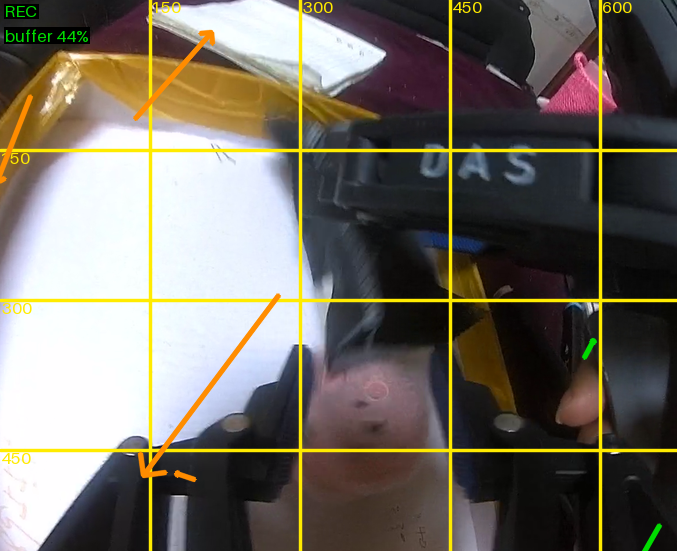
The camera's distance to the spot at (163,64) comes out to 6 inches.
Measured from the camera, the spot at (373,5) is 39 inches away.
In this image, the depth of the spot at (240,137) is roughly 7 inches.
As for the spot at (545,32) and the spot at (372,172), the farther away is the spot at (545,32).
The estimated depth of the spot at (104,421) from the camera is 4 inches.
